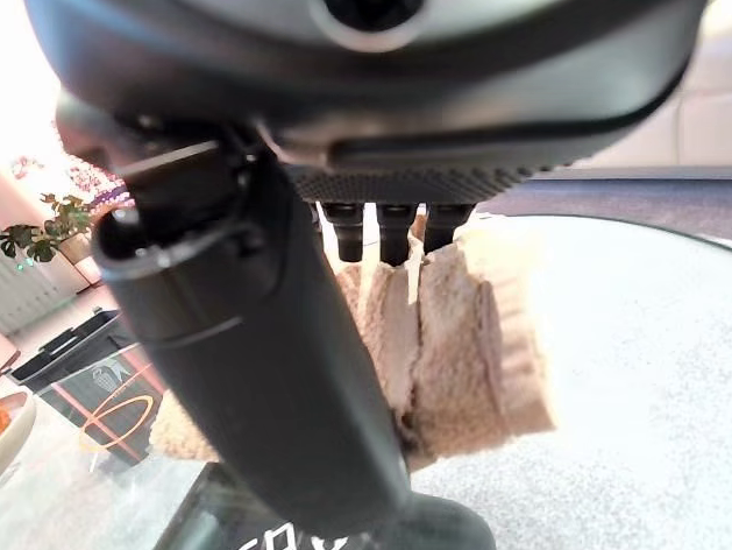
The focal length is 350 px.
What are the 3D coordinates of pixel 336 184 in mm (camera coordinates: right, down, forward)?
(-6, -19, 76)

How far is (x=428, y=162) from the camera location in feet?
0.199

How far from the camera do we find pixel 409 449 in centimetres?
9.3

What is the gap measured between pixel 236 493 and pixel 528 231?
0.589 ft

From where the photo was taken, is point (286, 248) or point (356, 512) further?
point (356, 512)

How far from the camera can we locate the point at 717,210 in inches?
26.19

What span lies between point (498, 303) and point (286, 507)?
0.246ft

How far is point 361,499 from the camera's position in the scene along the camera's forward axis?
0.277ft

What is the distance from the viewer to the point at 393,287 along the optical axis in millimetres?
130

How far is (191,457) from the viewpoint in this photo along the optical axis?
0.107m

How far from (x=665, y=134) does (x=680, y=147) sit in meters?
0.035

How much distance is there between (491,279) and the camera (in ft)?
0.343

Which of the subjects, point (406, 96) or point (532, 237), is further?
point (532, 237)

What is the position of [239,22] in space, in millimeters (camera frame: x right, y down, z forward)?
(-15, -30, 43)

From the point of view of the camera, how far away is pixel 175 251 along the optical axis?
51 millimetres

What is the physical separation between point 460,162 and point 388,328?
0.067 metres

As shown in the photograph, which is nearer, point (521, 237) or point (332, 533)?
point (332, 533)

